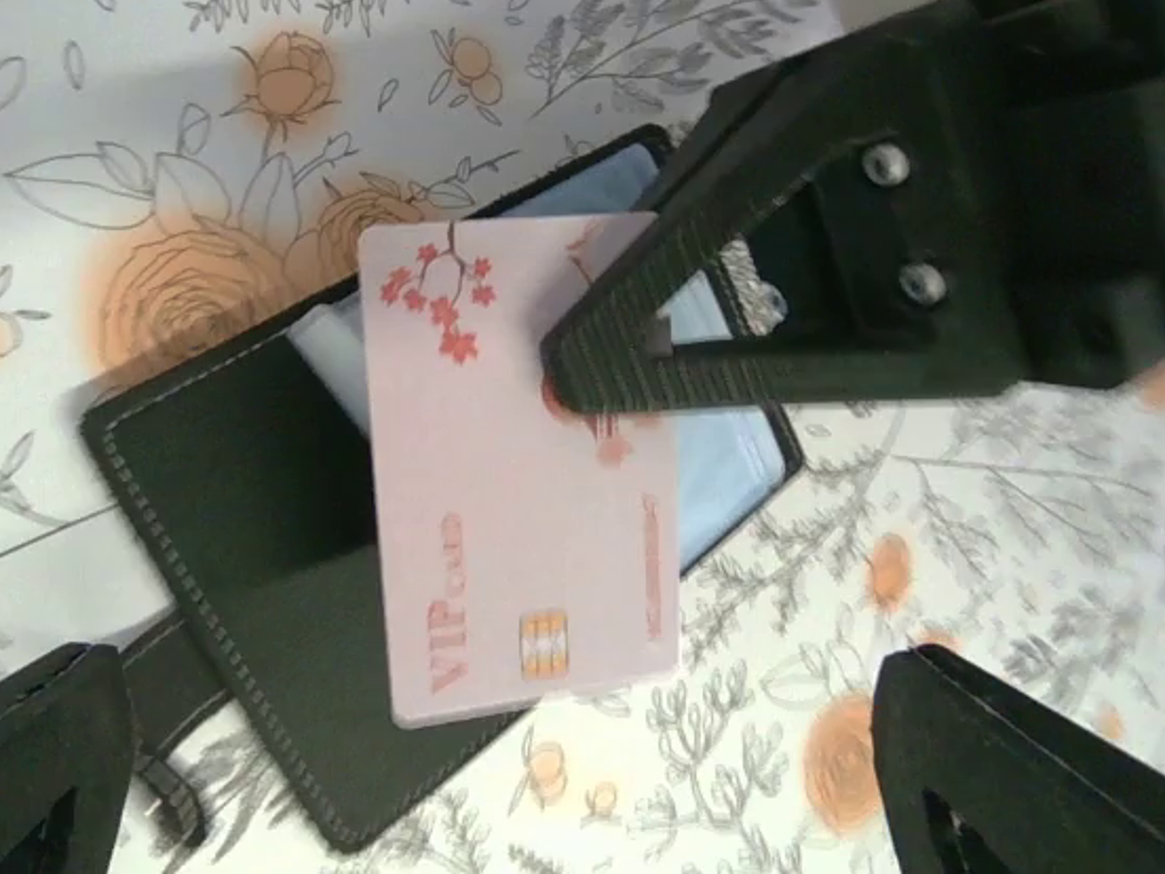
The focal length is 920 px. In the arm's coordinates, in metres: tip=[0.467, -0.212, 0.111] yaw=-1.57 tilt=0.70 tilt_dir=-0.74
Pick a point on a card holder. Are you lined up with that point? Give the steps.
Card holder: at (226, 446)
Going straight down, the gripper lands at: (267, 567)
Offset right in the image ≈ -0.008 m
Offset up in the image ≈ 0.024 m
Image right, in the arm's axes = (cos(yaw), sin(yaw)) = (cos(-1.57), sin(-1.57)) = (0.001, -1.000)
Image up, in the arm's axes = (-sin(yaw), cos(yaw)) = (1.000, 0.001)
Move = offset right × image right + offset up × image up = -0.008 × (0.001, -1.000) + 0.024 × (1.000, 0.001) = (0.024, 0.008) m
Goal = tip + move = (0.467, -0.212) + (0.024, 0.008) = (0.491, -0.204) m
Length of the move = √(0.024² + 0.008²) = 0.025 m
Lined up (within 0.02 m)? 0.025 ≥ 0.02, so no
